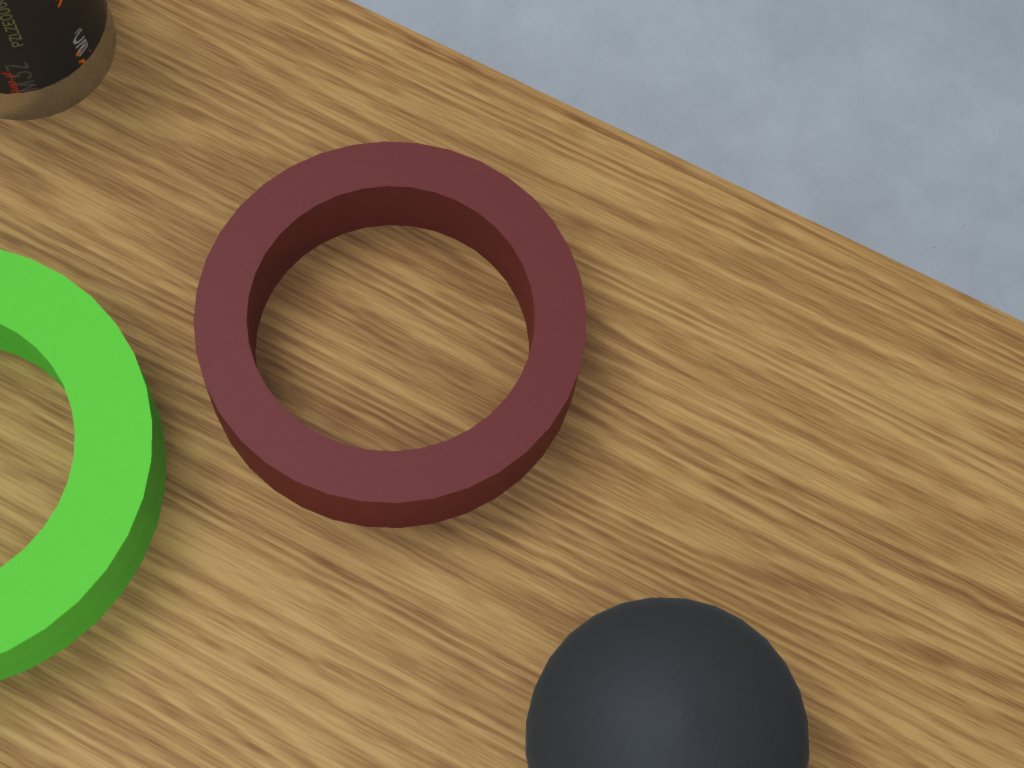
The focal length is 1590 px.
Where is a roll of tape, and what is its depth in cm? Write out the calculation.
Location: (375, 200)
Opposite edges: (196, 293), (577, 374)
Size in pixels = sqrt((577 - 196)^2 + (374 - 293)^2) = 390 px
Physical size ≈ 10.3 cm
Distance from the camera = focal length * physical size / size in pixels = 1590 * 10.3 / 390 = 42.0 cm
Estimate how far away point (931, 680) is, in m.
0.42
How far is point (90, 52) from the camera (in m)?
0.45
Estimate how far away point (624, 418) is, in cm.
43.9
